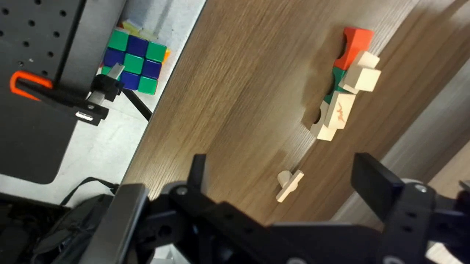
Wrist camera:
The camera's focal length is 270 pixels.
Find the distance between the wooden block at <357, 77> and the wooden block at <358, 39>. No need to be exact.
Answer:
6 centimeters
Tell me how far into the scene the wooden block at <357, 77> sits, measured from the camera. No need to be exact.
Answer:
38 centimeters
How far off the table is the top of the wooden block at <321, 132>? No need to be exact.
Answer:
3 centimeters
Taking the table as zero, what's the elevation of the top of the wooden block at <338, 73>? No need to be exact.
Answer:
3 centimeters
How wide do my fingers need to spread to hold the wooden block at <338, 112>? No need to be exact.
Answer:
3 centimeters
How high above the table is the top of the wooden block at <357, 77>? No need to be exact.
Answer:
8 centimeters
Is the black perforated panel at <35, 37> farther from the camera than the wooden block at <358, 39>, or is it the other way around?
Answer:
The wooden block
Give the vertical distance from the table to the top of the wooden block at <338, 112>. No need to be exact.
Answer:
5 centimeters
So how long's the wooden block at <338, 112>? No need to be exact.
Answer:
6 centimeters
